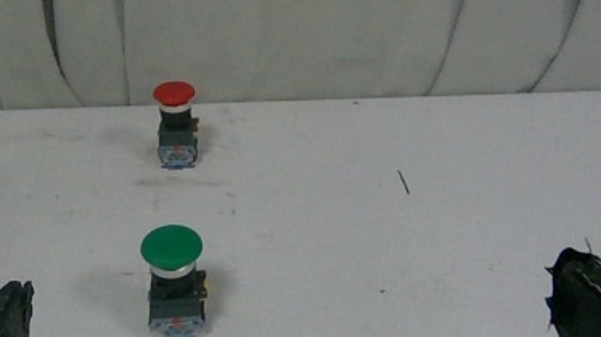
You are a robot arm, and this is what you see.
Operator: Is the round cap at [172, 249] more or less of a hazard to an arm working on the right side of the view than to one on the left?
Robot: less
Operator: Does a leftward nudge carry the round cap at [172, 249] away from the centre or toward the centre of the image?
Robot: away from the centre
